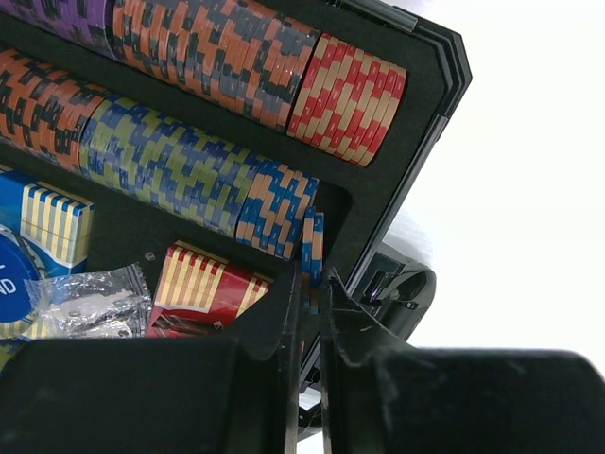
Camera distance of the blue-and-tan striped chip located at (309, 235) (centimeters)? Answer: 13.4
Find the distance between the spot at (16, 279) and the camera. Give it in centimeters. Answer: 16.1
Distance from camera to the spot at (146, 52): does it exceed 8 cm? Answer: yes
